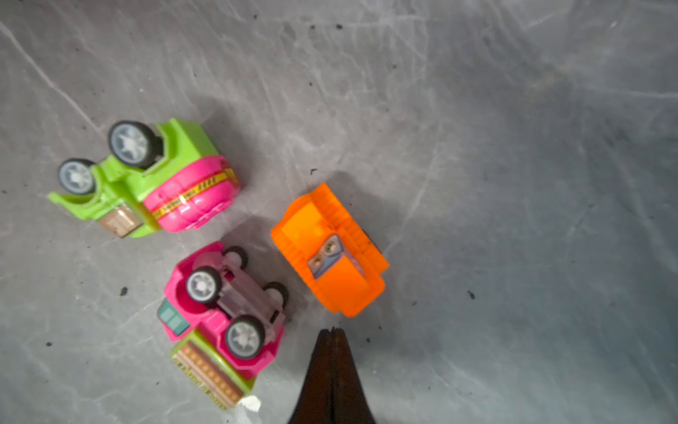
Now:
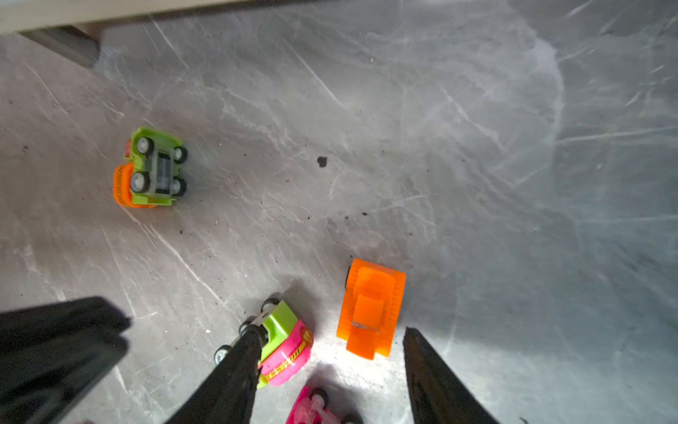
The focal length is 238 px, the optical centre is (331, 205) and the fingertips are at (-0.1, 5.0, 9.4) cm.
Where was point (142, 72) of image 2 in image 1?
out of view
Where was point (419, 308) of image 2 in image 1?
[386, 164]
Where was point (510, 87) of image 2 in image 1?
out of view
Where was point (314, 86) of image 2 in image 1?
out of view
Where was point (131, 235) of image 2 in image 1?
out of view
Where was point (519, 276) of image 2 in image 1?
[504, 138]
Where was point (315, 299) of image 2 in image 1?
[249, 138]
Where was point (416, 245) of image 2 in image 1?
[398, 83]
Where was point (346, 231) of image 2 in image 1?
[309, 47]
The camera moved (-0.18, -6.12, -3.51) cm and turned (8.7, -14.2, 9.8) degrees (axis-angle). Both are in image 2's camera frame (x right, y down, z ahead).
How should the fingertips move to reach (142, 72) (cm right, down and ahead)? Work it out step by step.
Same point in image 1: out of view, so can't triangulate
Depth by eye ≈ 19.3 cm
Right of the camera ≈ -15.3 cm
Down from the camera ≈ -10.1 cm
Offset = (right, down, depth) − fingertips = (-15.3, -10.1, 19.3) − (-0.1, 5.0, 9.4) = (-15.2, -15.1, 9.9) cm
Is that point where the fingertips would close? no
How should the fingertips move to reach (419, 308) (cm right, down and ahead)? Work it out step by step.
Same point in image 1: (386, 164)
Lens distortion: small
With the camera's turn undone = (386, 164) rotated by (-8.7, 14.2, -9.8) degrees = (446, 184)
Shift in y = 184 − 308 = -124 px
Pixels from centre = 184 − 205 = -21 px
Depth = (focal length × move down − pixels from centre × move ahead) ÷ shift = (238 × (-6.12) − (-21) × (-3.51)) ÷ (-124) = (-1456.56 − 73.71) ÷ (-124) = -1530.27 ÷ (-124) = 12.3 cm
Right of the camera ≈ 4.6 cm
Down from the camera ≈ 5.0 cm
Offset = (right, down, depth) − fingertips = (4.6, 5.0, 12.3) − (-0.1, 5.0, 9.4) = (4.7, 0.0, 2.9) cm
Is that point where the fingertips would close? no
